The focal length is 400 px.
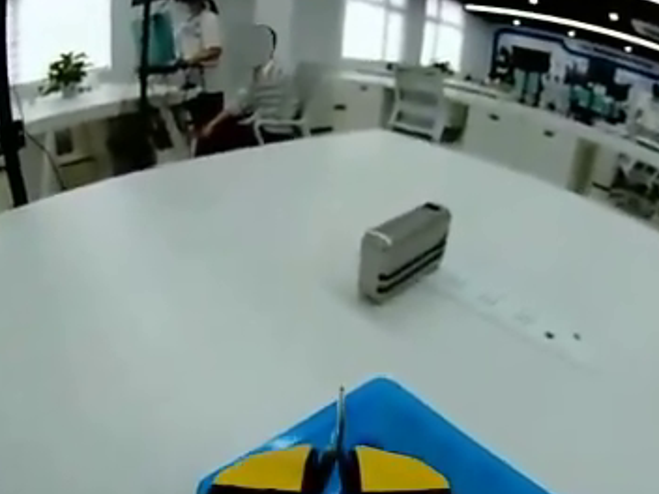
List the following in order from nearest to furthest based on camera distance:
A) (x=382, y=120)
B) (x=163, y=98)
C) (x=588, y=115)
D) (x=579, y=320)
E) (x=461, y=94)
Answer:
1. (x=579, y=320)
2. (x=163, y=98)
3. (x=461, y=94)
4. (x=382, y=120)
5. (x=588, y=115)

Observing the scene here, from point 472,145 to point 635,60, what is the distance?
430.6 centimetres

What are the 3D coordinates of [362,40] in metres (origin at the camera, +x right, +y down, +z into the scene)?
(0.477, -3.026, 5.225)

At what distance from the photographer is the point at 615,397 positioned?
0.826ft

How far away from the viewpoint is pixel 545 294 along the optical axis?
0.387m

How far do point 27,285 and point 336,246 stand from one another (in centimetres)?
35.3

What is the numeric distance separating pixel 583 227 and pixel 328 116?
10.337 feet

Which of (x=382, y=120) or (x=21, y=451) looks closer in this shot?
(x=21, y=451)

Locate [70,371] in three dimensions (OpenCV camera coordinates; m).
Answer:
(-0.198, 0.094, 0.245)

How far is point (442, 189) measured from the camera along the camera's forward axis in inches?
26.12

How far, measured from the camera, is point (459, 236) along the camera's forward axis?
1.639ft

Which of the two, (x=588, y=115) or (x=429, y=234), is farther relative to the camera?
(x=588, y=115)

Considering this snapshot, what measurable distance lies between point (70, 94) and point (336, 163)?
8.539 feet

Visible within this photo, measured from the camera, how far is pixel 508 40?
17.787ft

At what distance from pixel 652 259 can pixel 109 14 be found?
4692 mm

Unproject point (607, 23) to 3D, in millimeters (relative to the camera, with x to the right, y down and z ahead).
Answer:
(3941, -3221, 3929)

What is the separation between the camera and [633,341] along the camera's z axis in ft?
1.036

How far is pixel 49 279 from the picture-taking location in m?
0.345

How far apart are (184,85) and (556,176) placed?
90.96 inches

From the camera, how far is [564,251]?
0.487 meters

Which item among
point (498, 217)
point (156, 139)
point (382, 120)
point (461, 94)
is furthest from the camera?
point (382, 120)

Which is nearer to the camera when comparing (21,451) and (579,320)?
(21,451)

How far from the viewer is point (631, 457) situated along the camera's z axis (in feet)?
0.647
